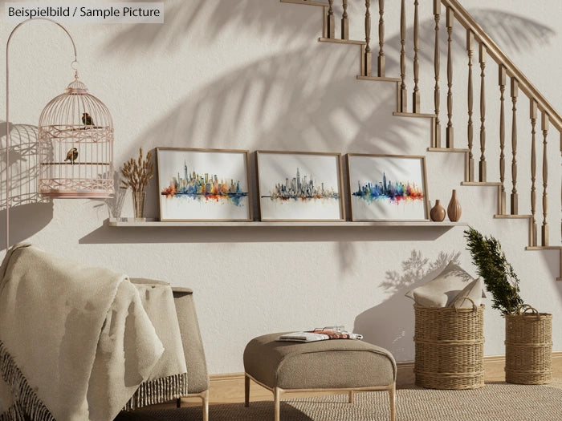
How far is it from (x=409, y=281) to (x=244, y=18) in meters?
2.01

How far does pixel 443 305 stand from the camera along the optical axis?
4902 mm

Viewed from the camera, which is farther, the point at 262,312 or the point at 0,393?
the point at 262,312

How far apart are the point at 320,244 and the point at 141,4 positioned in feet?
6.03

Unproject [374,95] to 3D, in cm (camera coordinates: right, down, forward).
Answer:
(62, -76, 521)

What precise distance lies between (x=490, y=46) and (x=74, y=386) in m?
3.58

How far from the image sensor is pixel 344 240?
5.08 m

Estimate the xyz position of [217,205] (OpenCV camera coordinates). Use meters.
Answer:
(-0.38, -0.03, 4.74)

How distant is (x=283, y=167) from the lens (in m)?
4.92

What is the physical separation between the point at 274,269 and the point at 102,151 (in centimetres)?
127

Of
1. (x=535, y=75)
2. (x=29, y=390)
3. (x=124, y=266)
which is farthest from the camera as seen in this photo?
(x=535, y=75)

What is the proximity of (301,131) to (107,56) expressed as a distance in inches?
50.3

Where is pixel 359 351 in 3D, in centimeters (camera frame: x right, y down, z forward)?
(38, 69, 383)

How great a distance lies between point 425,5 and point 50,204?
2.94 meters

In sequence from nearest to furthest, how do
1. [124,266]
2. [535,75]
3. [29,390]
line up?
[29,390] < [124,266] < [535,75]

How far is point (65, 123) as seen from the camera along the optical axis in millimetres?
4613

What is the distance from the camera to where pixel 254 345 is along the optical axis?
4160 mm

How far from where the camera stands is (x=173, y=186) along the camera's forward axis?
4668mm

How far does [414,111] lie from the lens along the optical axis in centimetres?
526

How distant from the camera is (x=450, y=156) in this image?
5.39 meters

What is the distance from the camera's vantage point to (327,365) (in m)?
3.79

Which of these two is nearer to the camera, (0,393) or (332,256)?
(0,393)

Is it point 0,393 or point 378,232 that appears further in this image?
point 378,232
